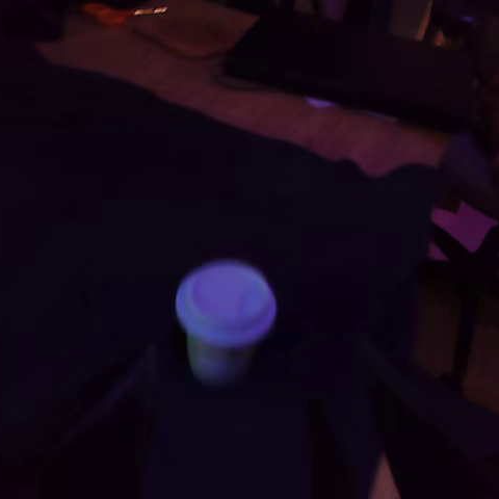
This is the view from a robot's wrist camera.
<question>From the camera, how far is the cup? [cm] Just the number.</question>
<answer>16.4</answer>
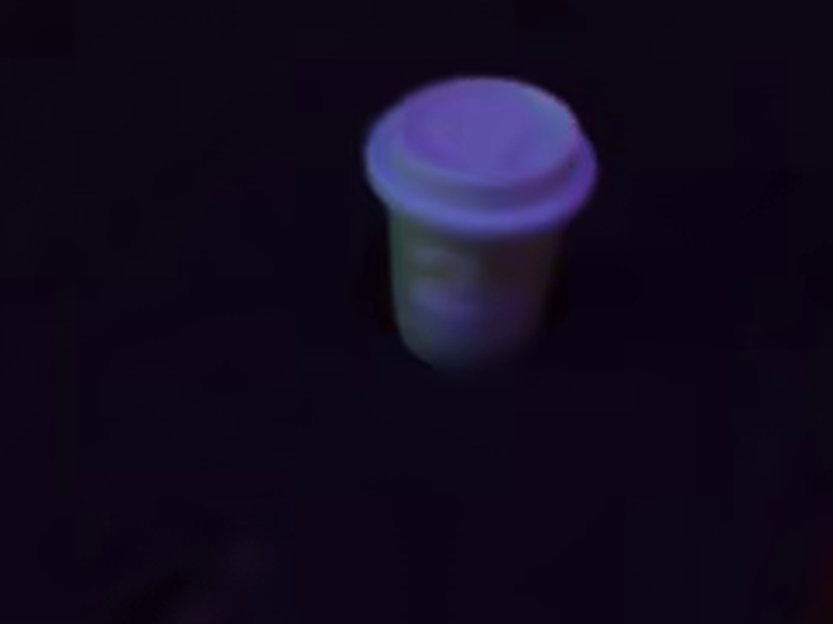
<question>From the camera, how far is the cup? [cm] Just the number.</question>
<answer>23.7</answer>
